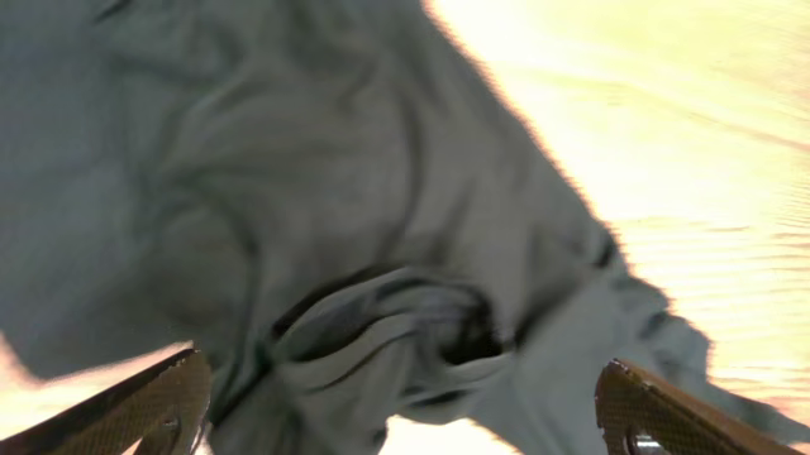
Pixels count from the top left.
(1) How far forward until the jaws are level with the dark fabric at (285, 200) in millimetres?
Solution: Measured along the approach axis, the fingertips are short of the dark fabric at (285, 200) by 145 mm.
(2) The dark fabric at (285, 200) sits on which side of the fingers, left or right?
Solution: To center on the dark fabric at (285, 200), the arm must translate left.
